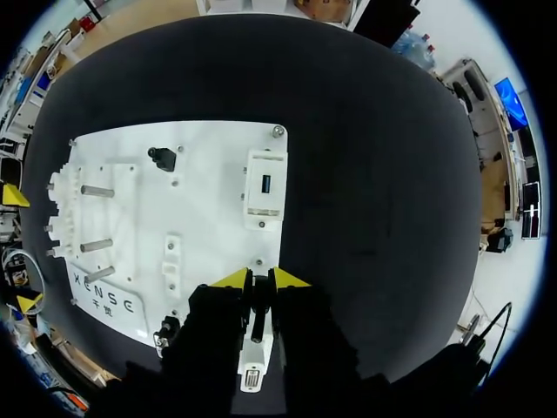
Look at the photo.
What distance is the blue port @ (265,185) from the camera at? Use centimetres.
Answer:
12.9
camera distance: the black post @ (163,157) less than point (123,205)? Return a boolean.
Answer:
true
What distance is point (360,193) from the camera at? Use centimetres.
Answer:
16.1
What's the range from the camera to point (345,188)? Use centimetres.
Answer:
16.0
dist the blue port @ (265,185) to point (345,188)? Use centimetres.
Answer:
7.9
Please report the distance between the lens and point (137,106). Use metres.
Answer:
0.151
